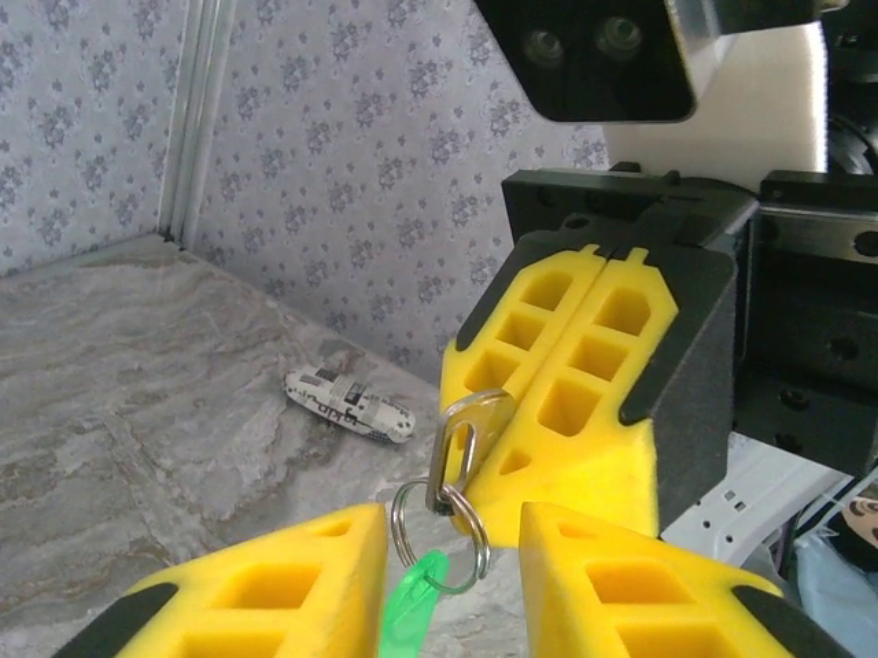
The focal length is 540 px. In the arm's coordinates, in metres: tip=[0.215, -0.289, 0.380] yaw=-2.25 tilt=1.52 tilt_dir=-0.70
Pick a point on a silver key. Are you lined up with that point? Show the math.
Silver key: at (464, 443)
Where the gripper would land if it went straight down: below the picture
Gap right in the picture ≈ 0.001 m
Gap up in the picture ≈ 0.018 m
Picture right, in the arm's axes = (cos(yaw), sin(yaw)) = (cos(-2.25), sin(-2.25)) = (-0.628, -0.778)
Picture up, in the arm's axes = (-sin(yaw), cos(yaw)) = (0.778, -0.628)
Move = gap right · picture right + gap up · picture up = 0.001 · (-0.628, -0.778) + 0.018 · (0.778, -0.628) = (0.013, -0.012) m
Goal = tip + move = (0.215, -0.289) + (0.013, -0.012) = (0.228, -0.301) m
Distance to move = √(0.013² + (-0.012)²) = 0.018 m
Lined up (within 0.02 m)? 0.018 < 0.02, so yes
